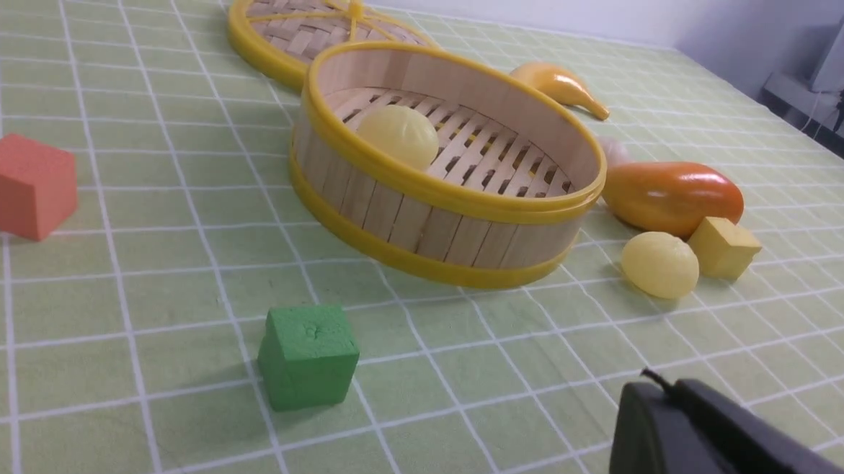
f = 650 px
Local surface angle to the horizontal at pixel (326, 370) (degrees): 86
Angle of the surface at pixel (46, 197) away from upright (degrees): 2
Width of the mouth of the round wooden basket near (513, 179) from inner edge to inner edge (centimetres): 20.6
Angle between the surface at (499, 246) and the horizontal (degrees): 88
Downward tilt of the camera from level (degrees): 33
